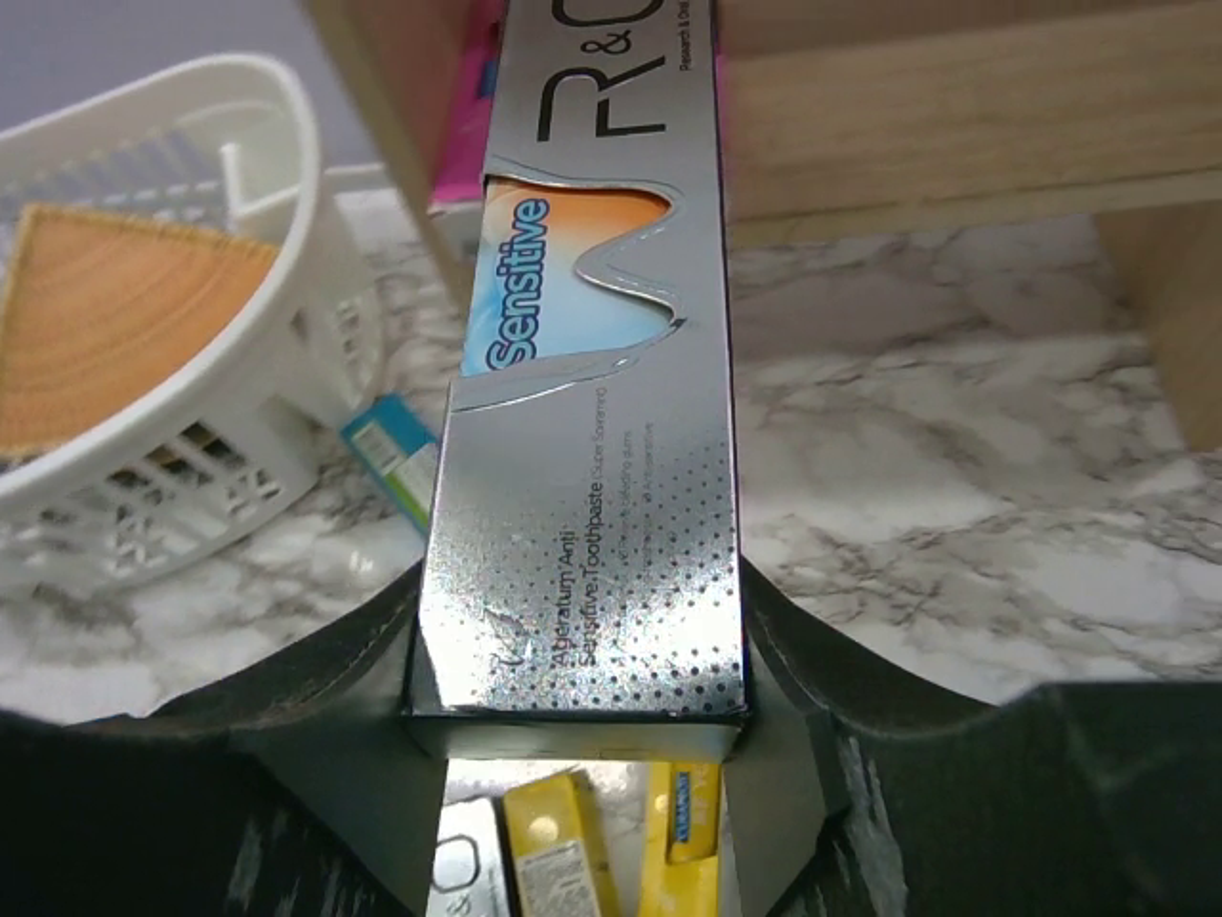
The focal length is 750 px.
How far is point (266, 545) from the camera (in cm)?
51.4
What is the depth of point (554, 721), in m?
0.100
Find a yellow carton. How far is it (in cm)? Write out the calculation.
Position in the image: (558, 849)
Edges: (513, 861), (603, 842)
Span in the image = √((603 − 513)² + (861 − 842)²) = 92 px
Actual span ≈ 4.5 cm
Depth = focal length × actual span / span in the image = 750 × 4.5 / 92 = 36.7 cm
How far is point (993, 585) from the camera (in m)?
0.419
